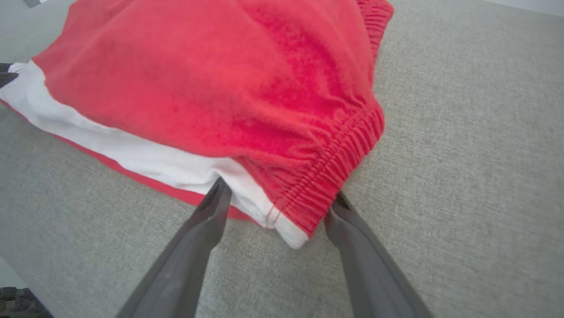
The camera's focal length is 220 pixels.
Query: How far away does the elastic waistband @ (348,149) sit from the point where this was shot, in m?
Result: It's roughly 0.090 m from the lens.
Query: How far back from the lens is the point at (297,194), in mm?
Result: 88 mm or so.
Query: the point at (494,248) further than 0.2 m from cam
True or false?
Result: false
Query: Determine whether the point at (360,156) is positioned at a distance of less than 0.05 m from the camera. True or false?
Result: false
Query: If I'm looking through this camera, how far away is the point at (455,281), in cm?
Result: It's about 9.0 cm away.
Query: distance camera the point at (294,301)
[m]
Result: 0.095 m, roughly.
